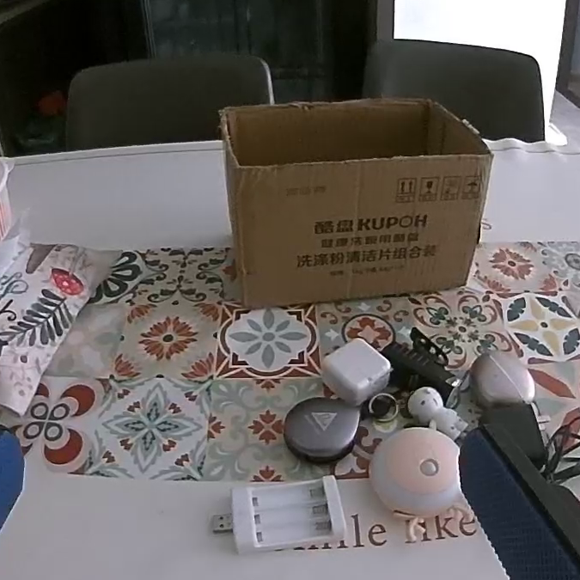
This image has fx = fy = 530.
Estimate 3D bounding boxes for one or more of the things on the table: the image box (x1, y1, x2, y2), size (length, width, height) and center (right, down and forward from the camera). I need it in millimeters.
- white battery charger: [211, 476, 345, 553]; [85, 49, 17]; [-6, 155, 340] mm

